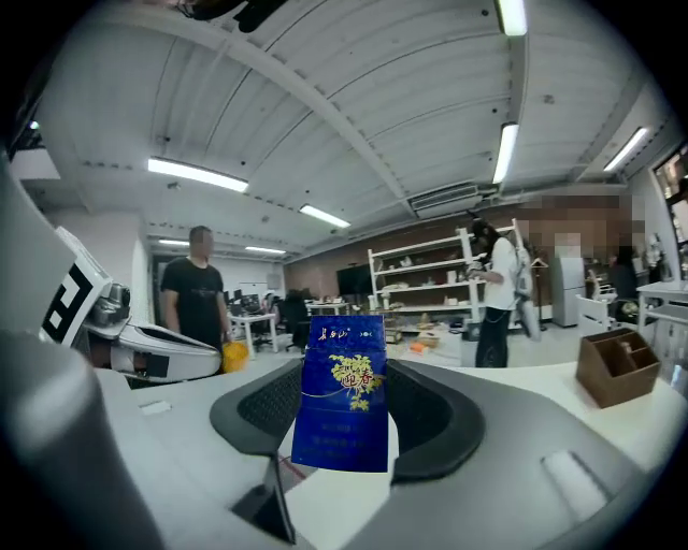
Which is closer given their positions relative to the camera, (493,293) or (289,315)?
(493,293)

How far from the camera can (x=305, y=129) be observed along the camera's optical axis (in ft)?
4.574

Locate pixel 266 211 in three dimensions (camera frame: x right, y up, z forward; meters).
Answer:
(-1.618, 1.419, 3.039)

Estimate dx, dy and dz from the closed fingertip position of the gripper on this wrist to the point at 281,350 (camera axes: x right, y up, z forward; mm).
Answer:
(-1237, -1347, 2841)

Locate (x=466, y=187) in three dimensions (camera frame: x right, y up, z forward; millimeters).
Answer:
(2121, 1613, 2235)

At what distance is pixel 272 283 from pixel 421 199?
516.7 cm

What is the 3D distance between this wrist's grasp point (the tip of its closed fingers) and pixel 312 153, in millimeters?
2389

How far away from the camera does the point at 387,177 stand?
2.201 metres

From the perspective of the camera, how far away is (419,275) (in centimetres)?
347.2

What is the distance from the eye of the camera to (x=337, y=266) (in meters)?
4.947

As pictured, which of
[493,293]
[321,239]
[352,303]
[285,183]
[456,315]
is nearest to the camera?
[493,293]

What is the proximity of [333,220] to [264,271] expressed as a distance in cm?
379.4

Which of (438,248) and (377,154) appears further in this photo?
(438,248)

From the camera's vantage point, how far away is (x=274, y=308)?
338.7 cm

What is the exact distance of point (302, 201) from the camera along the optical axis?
2.881m

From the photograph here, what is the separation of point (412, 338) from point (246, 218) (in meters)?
4.305

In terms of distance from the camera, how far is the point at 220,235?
3655 mm

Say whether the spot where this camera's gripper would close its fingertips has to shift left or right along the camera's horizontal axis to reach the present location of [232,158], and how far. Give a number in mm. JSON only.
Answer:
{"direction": "left", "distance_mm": 1411}

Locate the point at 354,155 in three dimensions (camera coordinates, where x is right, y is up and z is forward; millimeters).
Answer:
(131, 1662, 1865)

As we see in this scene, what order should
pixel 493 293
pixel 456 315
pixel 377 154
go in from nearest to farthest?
pixel 493 293, pixel 377 154, pixel 456 315

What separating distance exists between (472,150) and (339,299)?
4.329 m

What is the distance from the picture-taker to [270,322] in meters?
3.232

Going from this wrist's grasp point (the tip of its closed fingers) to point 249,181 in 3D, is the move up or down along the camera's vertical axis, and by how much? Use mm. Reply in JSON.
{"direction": "up", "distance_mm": 1556}

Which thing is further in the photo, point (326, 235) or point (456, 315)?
point (326, 235)

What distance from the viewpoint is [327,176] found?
227.2 cm

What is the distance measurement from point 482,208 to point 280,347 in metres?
5.038

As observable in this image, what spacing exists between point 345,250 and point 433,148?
342.5cm
